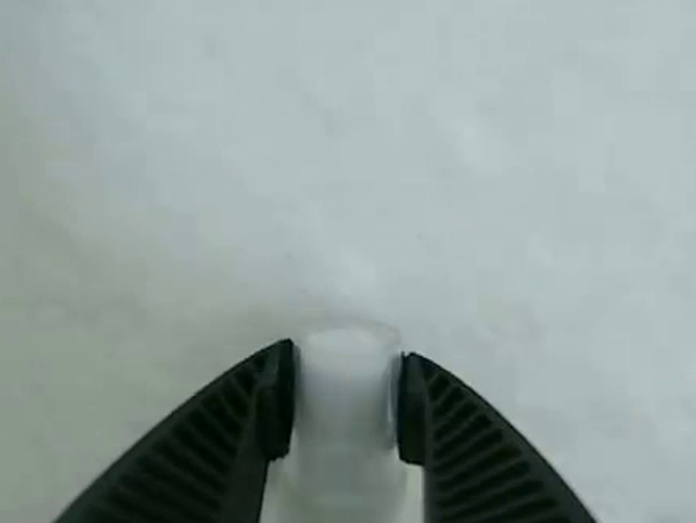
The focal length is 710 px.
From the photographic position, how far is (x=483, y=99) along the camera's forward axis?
0.121 metres

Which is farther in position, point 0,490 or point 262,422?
point 0,490

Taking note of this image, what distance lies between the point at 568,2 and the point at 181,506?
0.096 meters

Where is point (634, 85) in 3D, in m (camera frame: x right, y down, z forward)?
(0.047, -0.029, 0.118)

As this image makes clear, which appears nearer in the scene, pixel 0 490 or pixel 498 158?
pixel 498 158

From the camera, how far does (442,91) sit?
122 millimetres

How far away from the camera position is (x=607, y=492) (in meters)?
0.138

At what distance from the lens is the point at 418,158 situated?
0.413 ft

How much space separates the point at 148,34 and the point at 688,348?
0.362ft

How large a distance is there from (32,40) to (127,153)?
0.025 m

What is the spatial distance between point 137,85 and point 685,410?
11.6 centimetres

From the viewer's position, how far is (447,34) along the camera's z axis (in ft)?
0.392

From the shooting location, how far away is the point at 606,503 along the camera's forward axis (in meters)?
0.139

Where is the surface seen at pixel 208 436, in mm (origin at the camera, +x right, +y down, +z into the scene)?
(-21, 27, 108)

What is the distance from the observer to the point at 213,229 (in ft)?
0.442

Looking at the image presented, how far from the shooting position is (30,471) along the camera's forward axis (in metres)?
0.155

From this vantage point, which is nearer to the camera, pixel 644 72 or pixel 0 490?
pixel 644 72

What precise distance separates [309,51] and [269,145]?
0.057ft

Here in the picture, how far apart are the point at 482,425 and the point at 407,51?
0.062 metres

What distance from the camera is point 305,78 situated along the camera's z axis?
12.5 centimetres

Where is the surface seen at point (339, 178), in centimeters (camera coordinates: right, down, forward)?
(-0.2, -1.5, 12.9)
